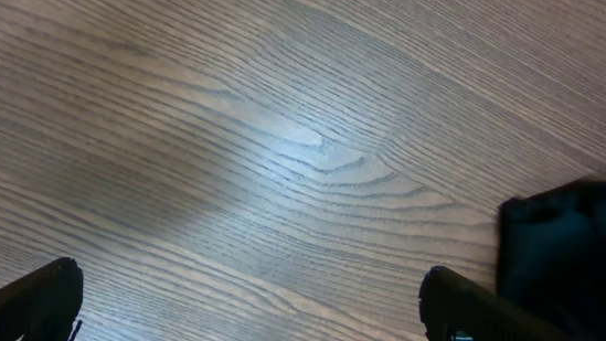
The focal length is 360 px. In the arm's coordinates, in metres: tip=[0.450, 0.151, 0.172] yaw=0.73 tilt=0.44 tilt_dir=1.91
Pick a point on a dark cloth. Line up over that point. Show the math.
Dark cloth: at (551, 276)
Going straight down, the gripper lands at: (211, 184)
Offset right in the image ≈ 0.304 m
Offset up in the image ≈ -0.089 m
Image right, in the arm's axes = (cos(yaw), sin(yaw)) = (cos(0.73), sin(0.73)) = (0.745, 0.667)
Image up, in the arm's axes = (-sin(yaw), cos(yaw)) = (-0.667, 0.745)
Move = offset right × image right + offset up × image up = 0.304 × (0.745, 0.667) + (-0.089) × (-0.667, 0.745) = (0.286, 0.136) m
Goal = tip + move = (0.450, 0.151) + (0.286, 0.136) = (0.736, 0.287) m
Length of the move = √(0.286² + 0.136²) = 0.317 m
Already lined up (within 0.02 m)? 0.317 ≥ 0.02, so no
